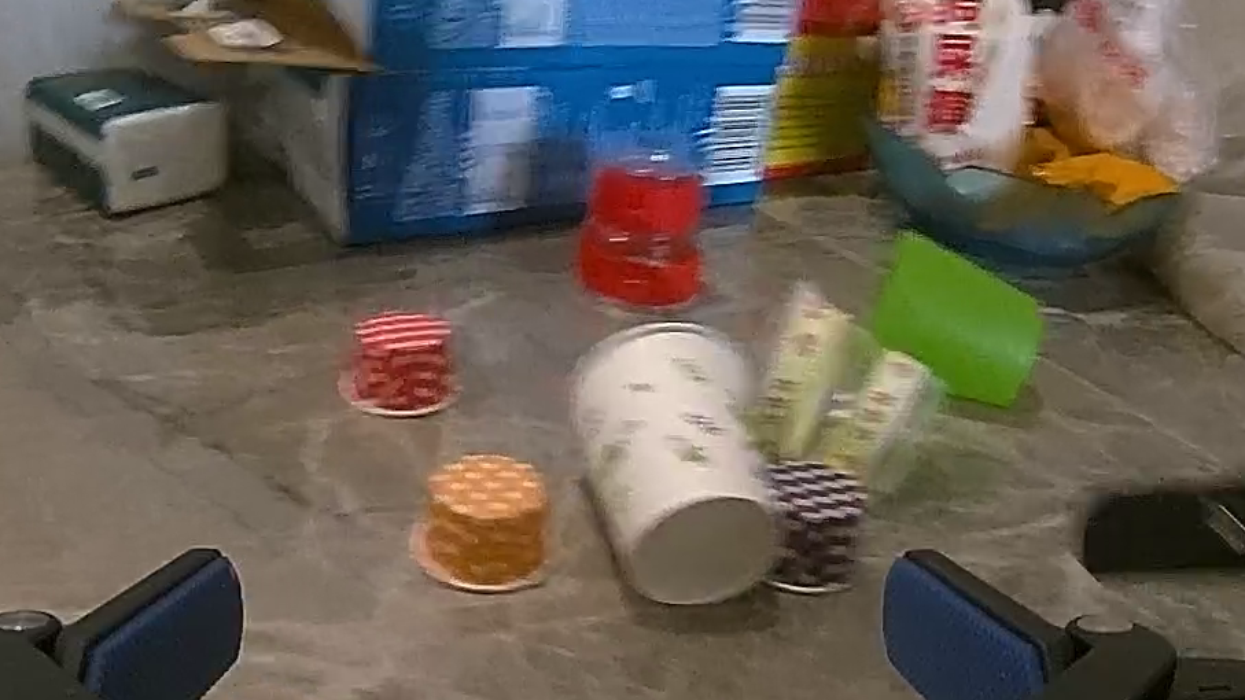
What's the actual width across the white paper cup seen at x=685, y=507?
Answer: Best guess: 5.8 cm.
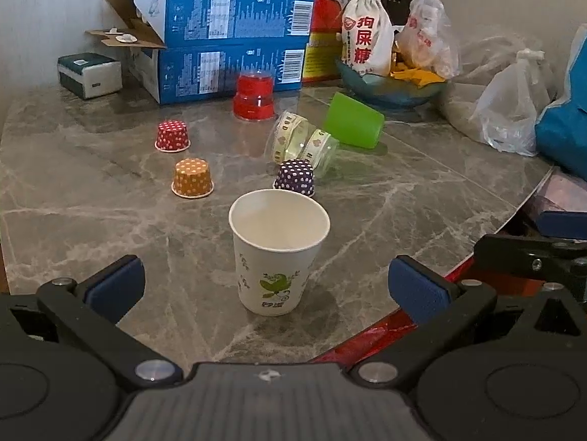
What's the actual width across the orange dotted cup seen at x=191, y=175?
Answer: Best guess: 4.2 cm.
